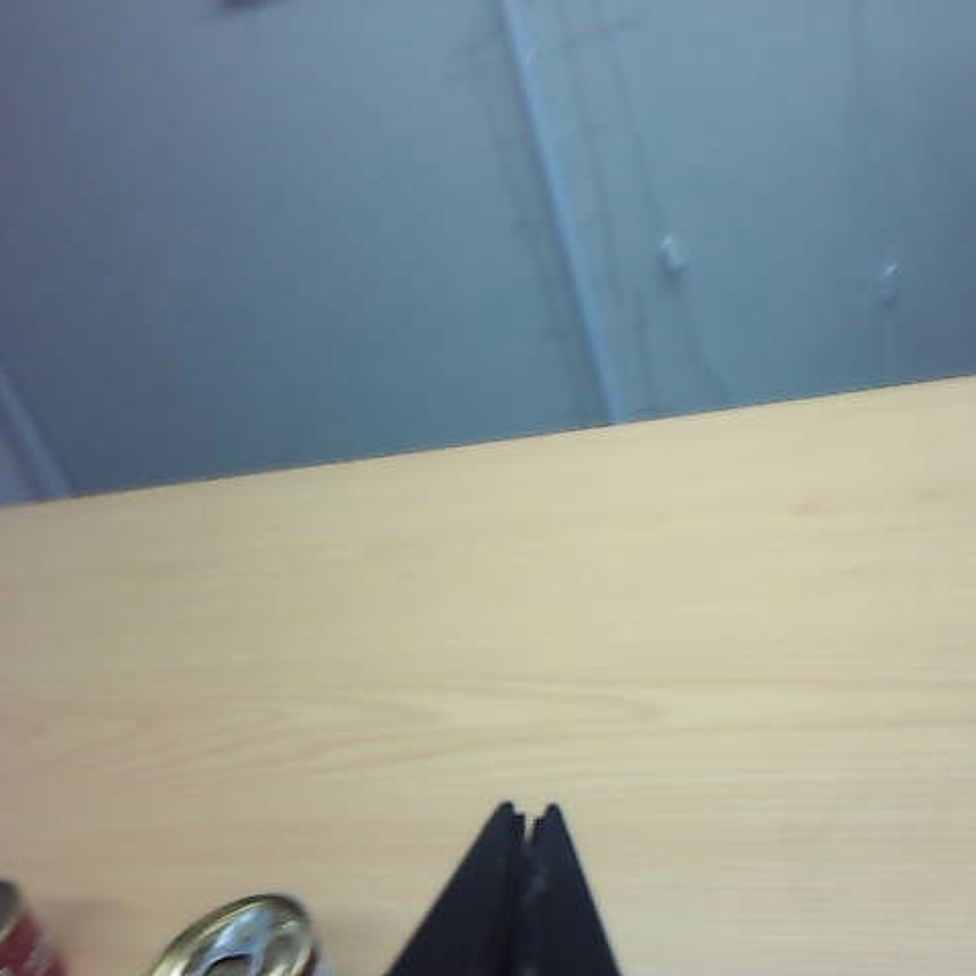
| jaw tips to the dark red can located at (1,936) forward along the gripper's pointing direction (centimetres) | 13 |
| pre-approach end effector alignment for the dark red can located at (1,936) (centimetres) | left 21, down 23 |
